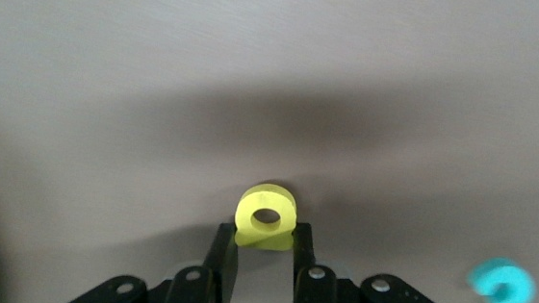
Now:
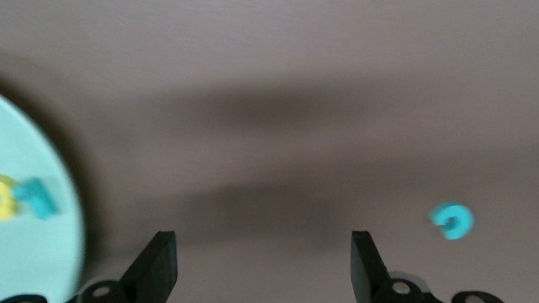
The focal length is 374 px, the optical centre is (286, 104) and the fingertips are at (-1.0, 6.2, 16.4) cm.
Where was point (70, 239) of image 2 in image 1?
out of view
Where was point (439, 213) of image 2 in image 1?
[483, 276]
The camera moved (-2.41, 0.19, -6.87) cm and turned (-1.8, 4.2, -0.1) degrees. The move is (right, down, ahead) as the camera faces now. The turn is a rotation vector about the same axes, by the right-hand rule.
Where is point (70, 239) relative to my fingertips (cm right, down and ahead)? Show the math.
Match in image 1: out of view, so can't triangulate
Estimated depth: about 21.3 cm
Right of the camera: about -12.5 cm
Down from the camera: about 7.8 cm
Offset = (right, down, depth) - fingertips = (-12.5, 7.8, 21.3) - (-1.0, 6.2, 16.4) = (-11.5, 1.6, 4.9) cm
Between the fingers? no
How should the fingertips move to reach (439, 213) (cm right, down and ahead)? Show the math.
Match in image 1: (483, 276)
Lens distortion: small
With the camera's turn undone = (483, 276) rotated by (1.8, -4.2, 0.1) degrees = (447, 257)
Shift in y = 257 - 213 = 44 px
Pixels from centre = 257 - 104 = 153 px
Depth = (focal length * move down - pixels from centre * move ahead) / shift = (374 * 0.19 - 153 * (-6.87)) / 44 = (71.06 - (-1051.11)) / 44 = 1122.17 / 44 = 25.5 cm
Right of the camera = (x - centre x) * depth / focal length = (439 - 286) * 25.5 / 374 = 10.4 cm
Down from the camera = (y - centre y) * depth / focal length = (213 - 104) * 25.5 / 374 = 7.4 cm
Offset = (right, down, depth) - fingertips = (10.4, 7.4, 25.5) - (-1.0, 6.2, 16.4) = (11.4, 1.2, 9.1) cm
Between the fingers? no
